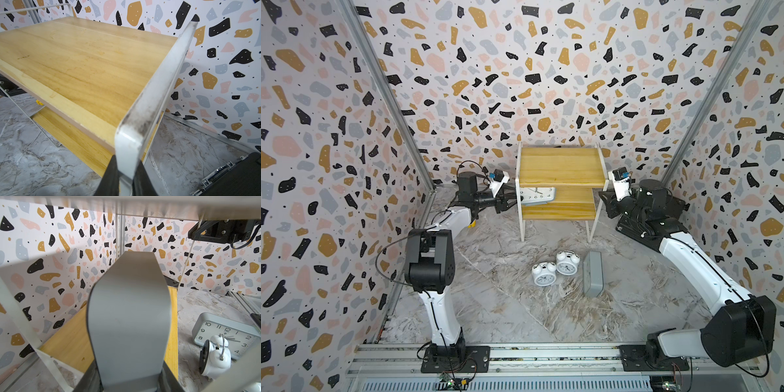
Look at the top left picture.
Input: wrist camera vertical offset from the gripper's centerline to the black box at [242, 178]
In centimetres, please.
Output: down 21.4
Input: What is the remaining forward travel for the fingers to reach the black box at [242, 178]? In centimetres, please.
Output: 10.6
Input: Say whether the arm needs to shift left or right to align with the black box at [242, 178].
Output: right
